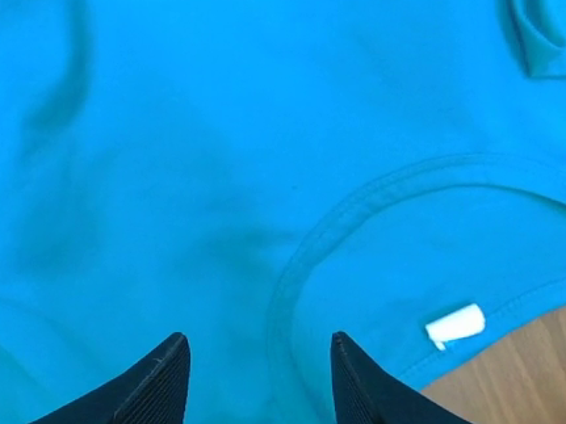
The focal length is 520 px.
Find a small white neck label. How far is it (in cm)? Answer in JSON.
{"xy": [462, 323], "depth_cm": 23.6}
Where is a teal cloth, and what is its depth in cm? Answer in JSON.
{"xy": [264, 156], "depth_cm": 22.5}
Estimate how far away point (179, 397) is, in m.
0.133
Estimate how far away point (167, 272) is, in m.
0.229
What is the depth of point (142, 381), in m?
0.106
